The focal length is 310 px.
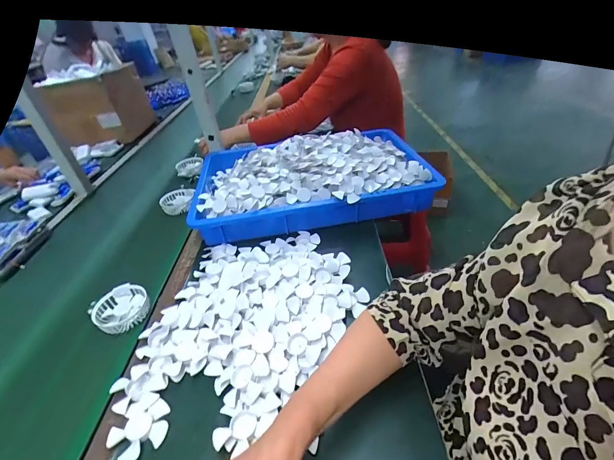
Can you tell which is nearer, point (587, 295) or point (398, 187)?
point (587, 295)

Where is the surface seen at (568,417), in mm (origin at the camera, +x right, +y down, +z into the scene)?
(174, 125, 204)

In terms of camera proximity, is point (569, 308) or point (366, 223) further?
point (366, 223)

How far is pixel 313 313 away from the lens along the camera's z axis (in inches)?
18.60

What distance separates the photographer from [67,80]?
3.704 ft

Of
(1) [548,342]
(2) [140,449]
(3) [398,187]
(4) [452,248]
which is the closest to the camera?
(1) [548,342]

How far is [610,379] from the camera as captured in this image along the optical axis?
0.170 m

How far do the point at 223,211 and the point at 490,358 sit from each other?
53.2 cm

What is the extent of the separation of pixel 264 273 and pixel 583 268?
1.451 feet

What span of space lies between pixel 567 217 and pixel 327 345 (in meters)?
0.327

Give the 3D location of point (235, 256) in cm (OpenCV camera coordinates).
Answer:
(-14.9, 5.6, 64.3)

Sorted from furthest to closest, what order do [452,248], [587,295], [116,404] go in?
[452,248]
[116,404]
[587,295]

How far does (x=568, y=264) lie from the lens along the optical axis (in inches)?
8.58

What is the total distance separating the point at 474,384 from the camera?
0.278m

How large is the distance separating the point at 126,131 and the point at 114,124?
0.073 meters

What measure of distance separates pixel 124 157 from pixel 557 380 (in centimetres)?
137.3

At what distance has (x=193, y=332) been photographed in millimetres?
489

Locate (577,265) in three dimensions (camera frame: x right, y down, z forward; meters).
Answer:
(0.189, 0.025, 0.214)

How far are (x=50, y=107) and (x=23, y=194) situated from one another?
498 millimetres

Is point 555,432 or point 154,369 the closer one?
point 555,432

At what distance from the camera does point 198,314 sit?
1.674ft

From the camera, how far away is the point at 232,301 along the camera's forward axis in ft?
1.695

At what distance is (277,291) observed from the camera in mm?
525
